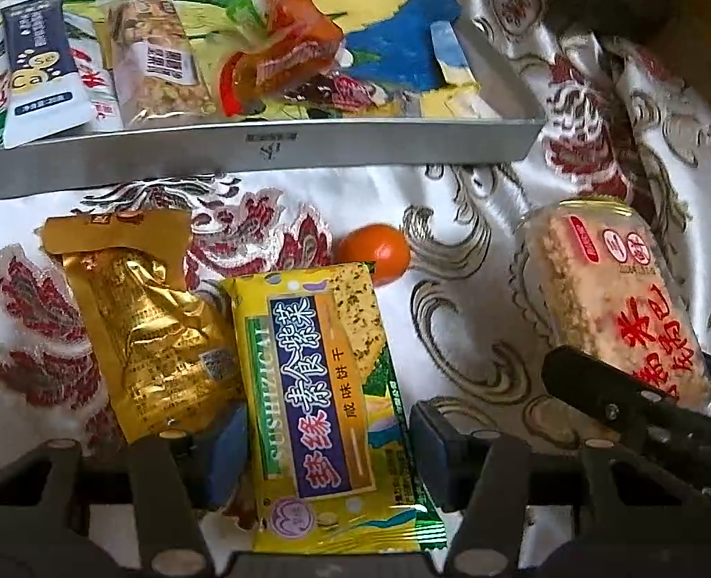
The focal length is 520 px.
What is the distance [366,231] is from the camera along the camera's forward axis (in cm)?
23.9

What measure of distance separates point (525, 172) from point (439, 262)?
0.116m

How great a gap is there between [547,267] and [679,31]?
1.345 ft

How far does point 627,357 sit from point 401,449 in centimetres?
9.6

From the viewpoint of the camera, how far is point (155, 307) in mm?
194

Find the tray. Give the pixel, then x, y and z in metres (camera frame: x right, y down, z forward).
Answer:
[223, 160], at (-0.062, -0.061, 0.233)

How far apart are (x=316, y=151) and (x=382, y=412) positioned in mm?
145

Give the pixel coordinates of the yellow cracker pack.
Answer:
(327,397)

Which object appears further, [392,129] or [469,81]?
[469,81]

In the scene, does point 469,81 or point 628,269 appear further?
point 469,81

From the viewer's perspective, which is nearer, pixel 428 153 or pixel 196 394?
pixel 196 394

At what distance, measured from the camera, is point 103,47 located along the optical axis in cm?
27.9

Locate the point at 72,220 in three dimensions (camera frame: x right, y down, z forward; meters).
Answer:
(-0.117, -0.028, 0.189)

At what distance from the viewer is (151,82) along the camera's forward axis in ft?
0.722

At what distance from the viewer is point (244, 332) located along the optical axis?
0.165 meters

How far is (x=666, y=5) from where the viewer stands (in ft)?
1.135

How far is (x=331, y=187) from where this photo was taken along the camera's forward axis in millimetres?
259

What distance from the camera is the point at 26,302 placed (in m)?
0.173

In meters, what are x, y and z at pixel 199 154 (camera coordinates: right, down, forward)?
(-0.072, -0.062, 0.226)
